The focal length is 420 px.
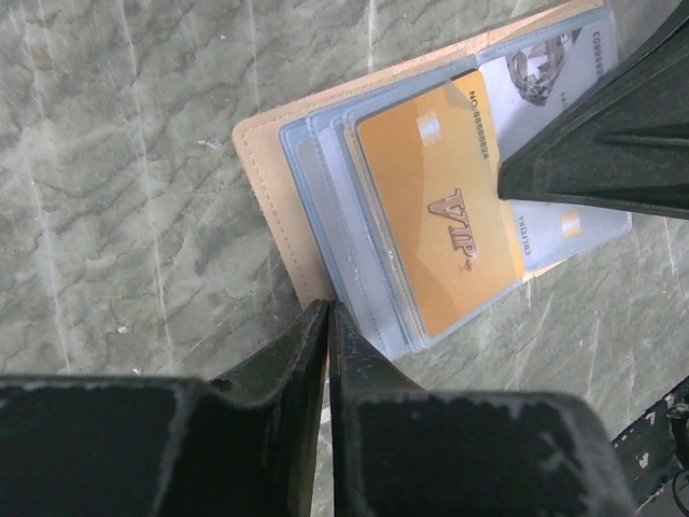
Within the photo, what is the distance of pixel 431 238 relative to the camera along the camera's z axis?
154mm

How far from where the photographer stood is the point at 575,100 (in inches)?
6.45

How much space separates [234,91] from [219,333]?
7.8cm

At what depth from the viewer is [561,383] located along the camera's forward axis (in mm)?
218

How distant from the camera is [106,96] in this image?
11.6 centimetres

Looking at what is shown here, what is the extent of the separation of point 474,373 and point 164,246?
0.467 feet

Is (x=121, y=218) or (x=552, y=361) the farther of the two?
(x=552, y=361)

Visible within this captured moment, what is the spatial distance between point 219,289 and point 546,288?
0.488 feet

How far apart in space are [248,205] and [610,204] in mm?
125

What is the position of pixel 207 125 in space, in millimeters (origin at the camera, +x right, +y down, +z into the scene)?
(-41, -41, 127)

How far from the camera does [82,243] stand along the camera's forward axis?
12.1 cm

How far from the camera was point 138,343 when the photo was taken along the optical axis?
133 mm

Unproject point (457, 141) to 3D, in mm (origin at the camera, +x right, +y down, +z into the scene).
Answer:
(40, -42, 149)

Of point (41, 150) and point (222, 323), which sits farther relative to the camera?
point (222, 323)

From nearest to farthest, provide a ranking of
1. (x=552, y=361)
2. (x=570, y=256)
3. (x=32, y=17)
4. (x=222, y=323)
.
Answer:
(x=32, y=17), (x=222, y=323), (x=570, y=256), (x=552, y=361)

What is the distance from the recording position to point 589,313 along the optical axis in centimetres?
21.4

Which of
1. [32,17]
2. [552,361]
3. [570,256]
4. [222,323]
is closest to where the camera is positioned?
[32,17]

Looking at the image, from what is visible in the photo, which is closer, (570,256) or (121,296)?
(121,296)

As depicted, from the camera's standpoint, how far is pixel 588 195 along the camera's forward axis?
150mm

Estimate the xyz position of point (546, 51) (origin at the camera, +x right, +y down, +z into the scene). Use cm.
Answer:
(7.8, -8.0, 15.9)

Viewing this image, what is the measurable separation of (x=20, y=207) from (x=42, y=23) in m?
0.048

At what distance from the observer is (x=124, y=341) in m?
0.132

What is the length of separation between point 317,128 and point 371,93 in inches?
0.92
